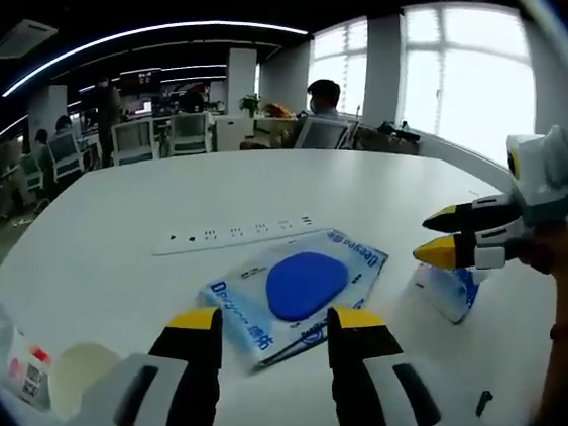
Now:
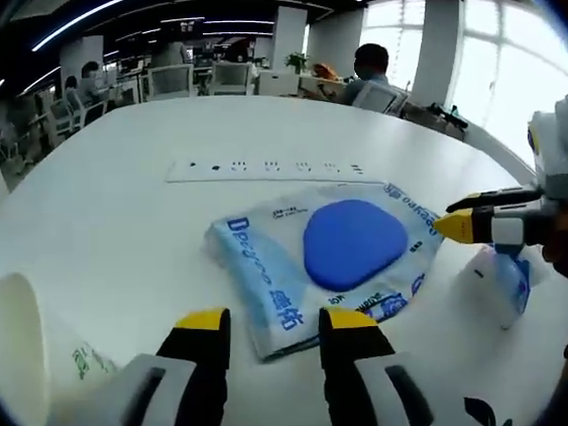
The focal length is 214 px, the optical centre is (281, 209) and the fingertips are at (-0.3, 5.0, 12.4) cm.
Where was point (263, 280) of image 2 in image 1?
[242, 321]
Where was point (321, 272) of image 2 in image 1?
[282, 310]
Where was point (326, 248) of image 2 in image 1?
[284, 293]
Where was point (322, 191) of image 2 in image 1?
[277, 249]
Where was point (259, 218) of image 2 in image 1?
[232, 280]
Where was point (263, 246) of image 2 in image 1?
[239, 299]
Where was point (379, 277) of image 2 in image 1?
[327, 306]
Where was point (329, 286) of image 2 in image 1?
[289, 318]
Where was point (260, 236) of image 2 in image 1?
[235, 293]
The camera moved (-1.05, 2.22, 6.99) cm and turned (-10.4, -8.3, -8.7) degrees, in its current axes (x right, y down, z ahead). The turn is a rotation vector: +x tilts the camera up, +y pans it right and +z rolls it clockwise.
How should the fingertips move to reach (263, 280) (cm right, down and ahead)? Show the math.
In image 1: (242, 321)
Lens distortion: too large to triangulate
Estimated depth: about 13.3 cm
Right of the camera: about -1.1 cm
Down from the camera: about 4.6 cm
Offset = (right, down, depth) - fingertips = (-1.1, 4.6, 13.3) - (-0.3, 5.0, 12.4) = (-0.8, -0.4, 0.9) cm
Is that point where the fingertips would close? maybe
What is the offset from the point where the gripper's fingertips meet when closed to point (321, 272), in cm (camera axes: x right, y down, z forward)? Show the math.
In image 1: (282, 310)
Lens distortion: too large to triangulate
Estimated depth: about 14.5 cm
Right of the camera: about 2.8 cm
Down from the camera: about 4.4 cm
Offset = (right, down, depth) - fingertips = (2.8, 4.4, 14.5) - (-0.3, 5.0, 12.4) = (3.1, -0.6, 2.1) cm
Is that point where the fingertips would close? no
